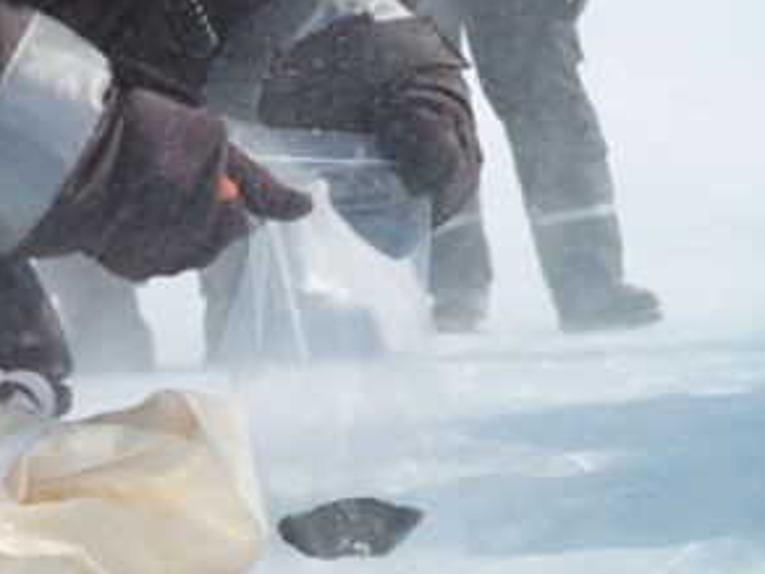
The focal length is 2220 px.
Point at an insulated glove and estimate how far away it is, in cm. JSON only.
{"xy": [161, 192], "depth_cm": 125.5}
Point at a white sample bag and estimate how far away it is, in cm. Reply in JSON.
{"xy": [40, 530], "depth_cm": 124.1}
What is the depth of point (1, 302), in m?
1.494
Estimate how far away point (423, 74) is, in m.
1.596
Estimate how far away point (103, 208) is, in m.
1.252
